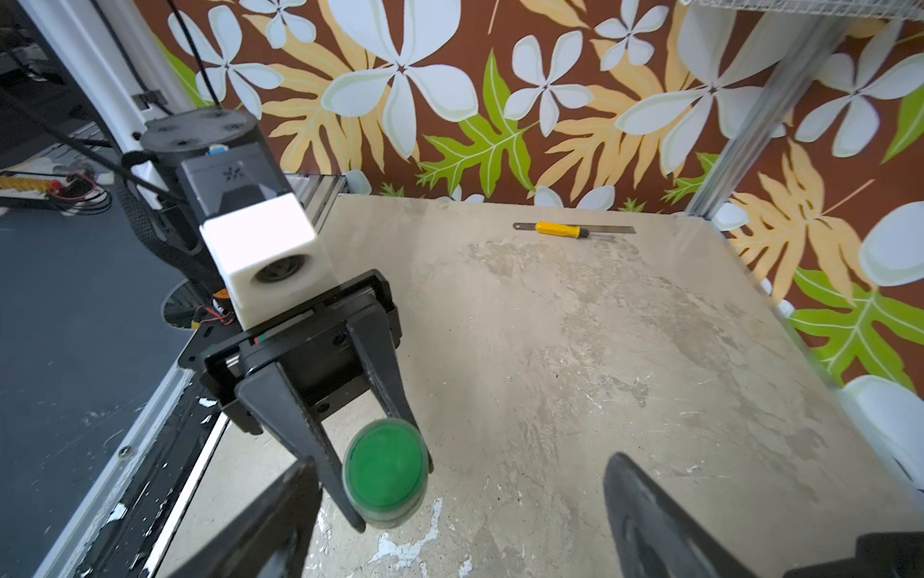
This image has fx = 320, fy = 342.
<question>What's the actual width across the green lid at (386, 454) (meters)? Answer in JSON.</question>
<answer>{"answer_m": 0.032}</answer>
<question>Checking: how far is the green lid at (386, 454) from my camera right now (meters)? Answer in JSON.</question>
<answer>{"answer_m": 0.129}</answer>
